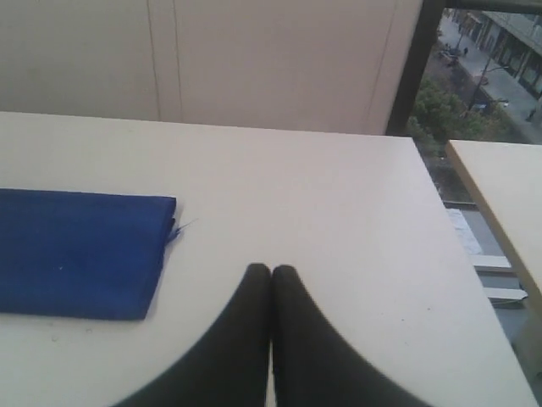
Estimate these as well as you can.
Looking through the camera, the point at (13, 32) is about 0.82m away.
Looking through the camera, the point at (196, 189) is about 0.60m away.
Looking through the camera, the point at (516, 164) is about 0.74m away.
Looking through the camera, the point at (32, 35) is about 0.82m away.
